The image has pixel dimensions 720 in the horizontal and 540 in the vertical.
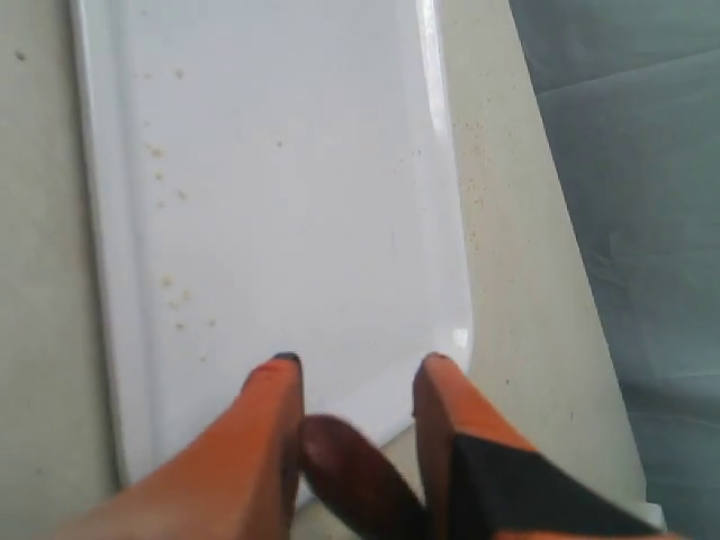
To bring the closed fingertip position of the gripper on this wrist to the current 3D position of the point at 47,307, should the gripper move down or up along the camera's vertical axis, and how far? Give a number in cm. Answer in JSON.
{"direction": "up", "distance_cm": 1.9}

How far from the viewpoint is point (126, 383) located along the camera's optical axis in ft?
0.380

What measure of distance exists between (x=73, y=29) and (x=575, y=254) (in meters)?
0.513

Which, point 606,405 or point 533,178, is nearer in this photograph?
point 533,178

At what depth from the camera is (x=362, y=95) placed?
0.218 metres

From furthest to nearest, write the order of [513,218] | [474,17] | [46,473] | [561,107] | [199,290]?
1. [561,107]
2. [513,218]
3. [474,17]
4. [199,290]
5. [46,473]

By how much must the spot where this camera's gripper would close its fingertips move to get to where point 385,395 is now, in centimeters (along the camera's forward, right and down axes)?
(9.0, 0.9, 2.5)

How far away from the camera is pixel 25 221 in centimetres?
10.9

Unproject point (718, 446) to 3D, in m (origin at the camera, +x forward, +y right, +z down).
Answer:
(0.813, 0.525, 0.293)

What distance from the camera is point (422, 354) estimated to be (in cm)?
24.1

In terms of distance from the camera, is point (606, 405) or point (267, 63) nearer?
point (267, 63)

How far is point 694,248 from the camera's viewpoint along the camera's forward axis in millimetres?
641

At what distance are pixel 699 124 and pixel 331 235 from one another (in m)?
0.513

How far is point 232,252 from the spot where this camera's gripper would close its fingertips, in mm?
56

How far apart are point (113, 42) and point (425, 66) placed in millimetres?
173

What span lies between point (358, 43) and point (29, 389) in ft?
0.548

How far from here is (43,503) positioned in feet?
0.352

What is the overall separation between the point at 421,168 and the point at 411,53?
0.175 ft

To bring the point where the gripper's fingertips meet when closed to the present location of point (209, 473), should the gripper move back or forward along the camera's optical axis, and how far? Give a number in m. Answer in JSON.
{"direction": "back", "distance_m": 0.047}

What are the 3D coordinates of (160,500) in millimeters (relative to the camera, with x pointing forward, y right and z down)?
(66, -23, 30)

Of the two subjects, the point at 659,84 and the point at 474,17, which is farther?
the point at 659,84

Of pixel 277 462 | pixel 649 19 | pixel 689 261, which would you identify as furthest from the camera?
pixel 689 261

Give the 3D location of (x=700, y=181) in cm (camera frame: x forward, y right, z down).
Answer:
(58.9, 36.0, -6.7)

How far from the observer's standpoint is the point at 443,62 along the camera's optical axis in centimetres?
27.3

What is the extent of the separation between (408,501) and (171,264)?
7.7 centimetres

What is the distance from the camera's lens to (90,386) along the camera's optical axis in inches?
4.61

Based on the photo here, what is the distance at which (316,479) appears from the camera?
0.302ft
